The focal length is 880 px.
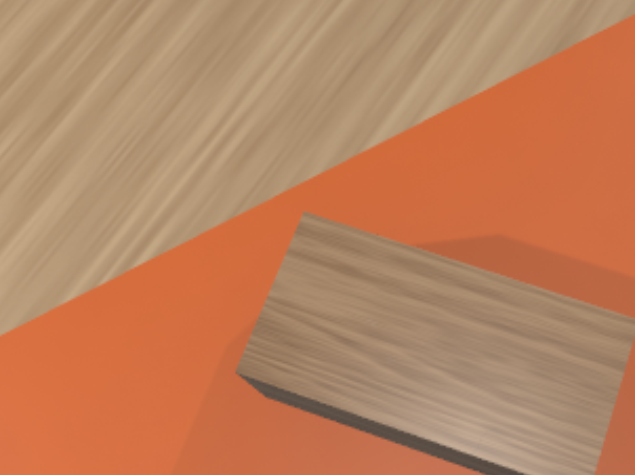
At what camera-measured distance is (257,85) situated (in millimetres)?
296

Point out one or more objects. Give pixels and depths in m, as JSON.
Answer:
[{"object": "block", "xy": [440, 358], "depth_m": 0.217}]

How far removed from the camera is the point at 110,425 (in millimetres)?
262

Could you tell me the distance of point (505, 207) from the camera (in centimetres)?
26.6

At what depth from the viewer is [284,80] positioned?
0.29 m

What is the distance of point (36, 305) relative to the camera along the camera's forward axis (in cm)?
28.0
